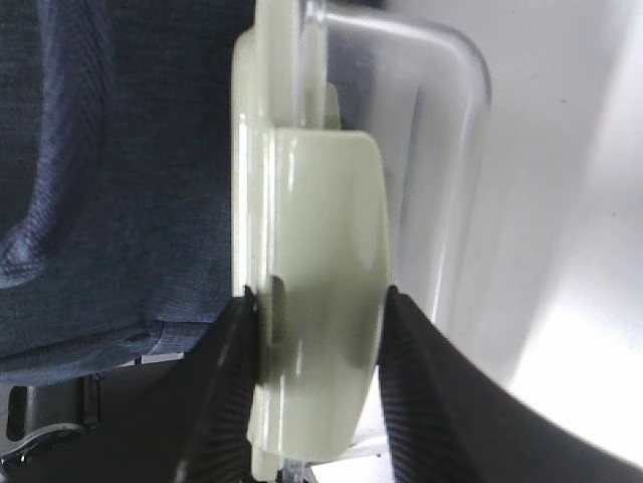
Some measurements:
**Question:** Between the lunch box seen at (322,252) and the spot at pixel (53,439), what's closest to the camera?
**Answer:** the lunch box seen at (322,252)

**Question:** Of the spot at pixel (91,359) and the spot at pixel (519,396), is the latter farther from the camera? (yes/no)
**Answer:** no

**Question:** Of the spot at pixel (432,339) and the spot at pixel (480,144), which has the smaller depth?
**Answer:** the spot at pixel (432,339)

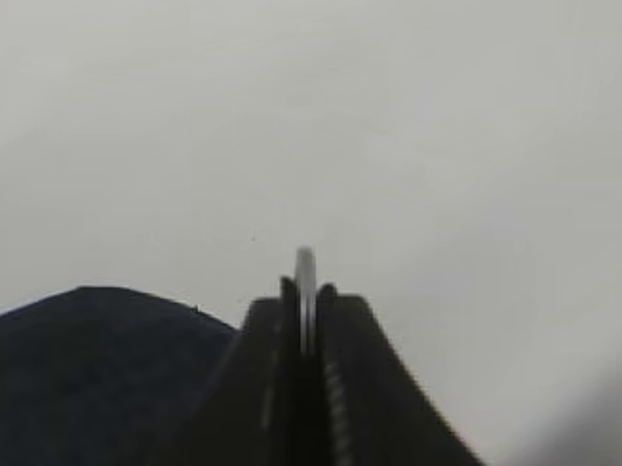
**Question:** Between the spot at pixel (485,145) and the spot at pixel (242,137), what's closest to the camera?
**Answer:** the spot at pixel (485,145)

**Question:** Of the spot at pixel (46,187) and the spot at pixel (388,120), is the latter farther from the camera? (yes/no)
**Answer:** no

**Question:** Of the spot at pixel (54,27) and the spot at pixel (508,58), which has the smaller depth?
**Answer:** the spot at pixel (508,58)

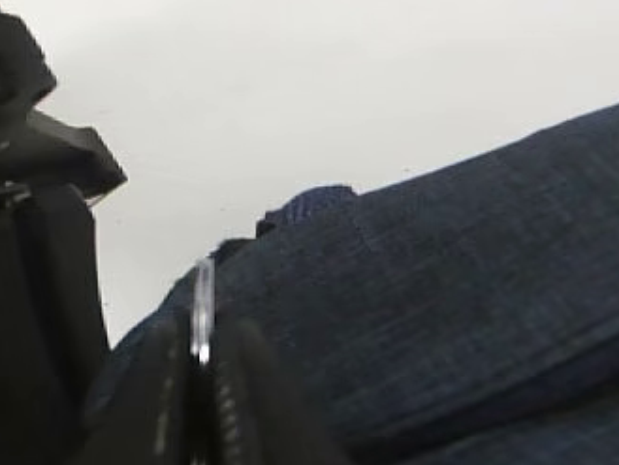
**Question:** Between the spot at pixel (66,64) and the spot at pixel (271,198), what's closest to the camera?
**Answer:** the spot at pixel (271,198)

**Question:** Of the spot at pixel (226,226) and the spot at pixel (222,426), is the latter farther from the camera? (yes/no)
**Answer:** no

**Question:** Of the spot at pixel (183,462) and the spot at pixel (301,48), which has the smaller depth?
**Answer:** the spot at pixel (183,462)

